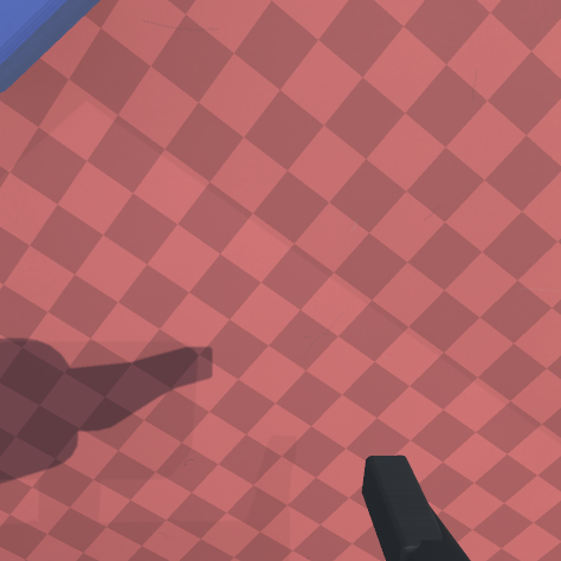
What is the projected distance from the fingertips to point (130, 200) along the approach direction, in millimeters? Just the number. 49
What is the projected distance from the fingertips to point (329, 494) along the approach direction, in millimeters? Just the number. 49
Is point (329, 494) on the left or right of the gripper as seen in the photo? right
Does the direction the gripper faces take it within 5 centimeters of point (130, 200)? Yep
